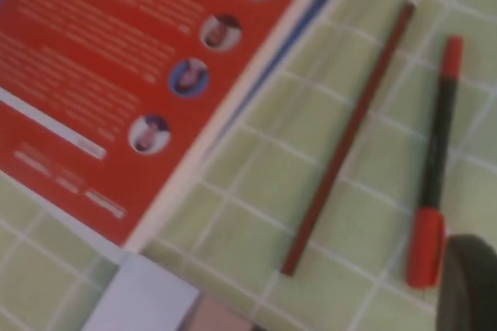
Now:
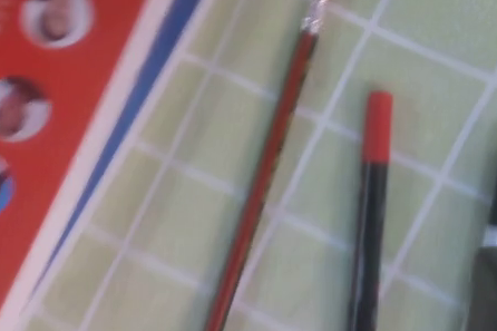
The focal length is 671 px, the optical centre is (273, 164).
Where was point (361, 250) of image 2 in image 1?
[434, 133]
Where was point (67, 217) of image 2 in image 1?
[238, 104]
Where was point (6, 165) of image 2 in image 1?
[207, 65]
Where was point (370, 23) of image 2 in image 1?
[451, 1]
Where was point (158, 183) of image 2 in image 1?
[298, 97]
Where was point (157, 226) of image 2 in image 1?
[293, 124]
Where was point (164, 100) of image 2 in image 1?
[309, 47]
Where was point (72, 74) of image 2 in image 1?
[258, 12]
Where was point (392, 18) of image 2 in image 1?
out of view
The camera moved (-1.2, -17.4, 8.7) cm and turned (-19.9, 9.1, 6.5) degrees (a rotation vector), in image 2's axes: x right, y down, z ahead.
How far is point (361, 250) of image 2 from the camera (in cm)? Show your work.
Match in image 1: (434, 133)
Lens distortion: small
With the camera's turn undone = (434, 133) rotated by (19.9, -9.1, -6.5) degrees = (314, -124)
Disparity in y = -124 − 250 = -374 px
Pixels from centre = -124 − 164 = -288 px
Depth = (focal length × move down − pixels from centre × move ahead) / disparity = (671 × (-17.4) − (-288) × 8.7) / (-374) = (-11675.4 − (-2505.6)) / (-374) = -9169.8 / (-374) = 24.5 cm
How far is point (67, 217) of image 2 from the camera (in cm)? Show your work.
Match in image 1: (238, 104)
Lens distortion: small
With the camera's turn undone = (238, 104) rotated by (19.9, -9.1, -6.5) degrees = (98, -142)
Disparity in y = -142 − 217 = -359 px
Pixels from centre = -142 − 164 = -306 px
Depth = (focal length × move down − pixels from centre × move ahead) / disparity = (671 × (-17.4) − (-306) × 8.7) / (-359) = (-11675.4 − (-2662.2)) / (-359) = -9013.2 / (-359) = 25.1 cm
